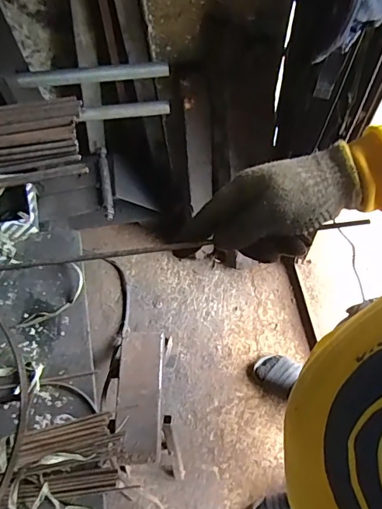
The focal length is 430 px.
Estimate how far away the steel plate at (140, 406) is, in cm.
99.3
